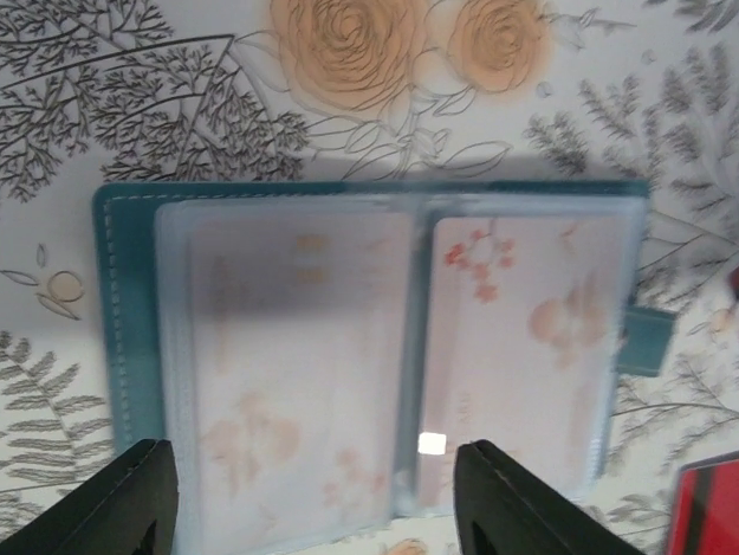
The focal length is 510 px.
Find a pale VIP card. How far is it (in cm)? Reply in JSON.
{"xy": [297, 275], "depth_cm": 13.3}
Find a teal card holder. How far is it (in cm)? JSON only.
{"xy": [127, 201], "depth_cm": 11.6}
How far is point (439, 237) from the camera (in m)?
0.131
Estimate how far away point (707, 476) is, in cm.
20.5
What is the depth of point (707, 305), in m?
0.183
